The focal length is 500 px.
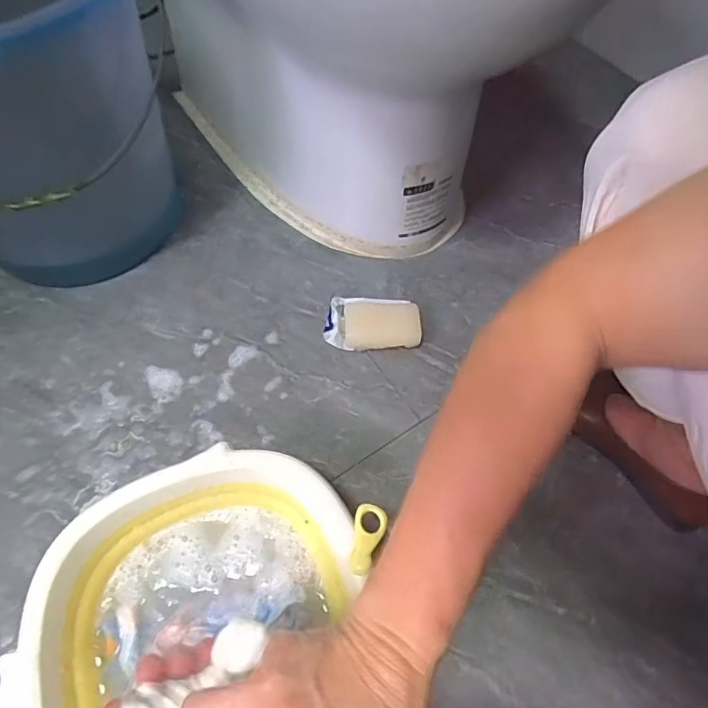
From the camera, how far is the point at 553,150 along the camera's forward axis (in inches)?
30.49

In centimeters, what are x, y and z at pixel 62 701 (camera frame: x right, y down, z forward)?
(-21.7, 25.9, 37.0)

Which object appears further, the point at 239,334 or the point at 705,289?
the point at 239,334

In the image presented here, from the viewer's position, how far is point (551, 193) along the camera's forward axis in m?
0.776

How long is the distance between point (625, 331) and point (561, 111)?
67.8 cm

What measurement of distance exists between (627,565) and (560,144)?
2.002 feet

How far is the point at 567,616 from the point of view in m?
0.485

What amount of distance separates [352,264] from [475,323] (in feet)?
0.608

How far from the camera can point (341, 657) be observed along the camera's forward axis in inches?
9.72

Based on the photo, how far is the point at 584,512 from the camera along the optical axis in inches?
20.80

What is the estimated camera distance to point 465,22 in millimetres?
389

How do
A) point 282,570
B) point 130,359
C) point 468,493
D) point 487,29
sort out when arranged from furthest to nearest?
point 130,359 → point 282,570 → point 487,29 → point 468,493

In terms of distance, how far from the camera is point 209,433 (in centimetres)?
55.3

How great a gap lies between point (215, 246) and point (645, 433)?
0.564 metres

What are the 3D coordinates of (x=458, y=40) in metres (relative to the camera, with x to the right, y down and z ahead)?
(0.087, -0.260, 0.411)

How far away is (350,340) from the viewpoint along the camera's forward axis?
606mm

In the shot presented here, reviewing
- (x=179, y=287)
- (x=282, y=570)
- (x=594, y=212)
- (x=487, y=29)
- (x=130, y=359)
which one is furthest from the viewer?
(x=179, y=287)

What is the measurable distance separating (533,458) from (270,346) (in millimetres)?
413

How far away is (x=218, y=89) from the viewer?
71.2cm

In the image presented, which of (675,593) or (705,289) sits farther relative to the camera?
(675,593)

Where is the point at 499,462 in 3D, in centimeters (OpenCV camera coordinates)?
(7.6, 5.7, 26.0)

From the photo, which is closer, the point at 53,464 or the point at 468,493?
the point at 468,493

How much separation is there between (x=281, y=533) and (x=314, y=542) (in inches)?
1.36
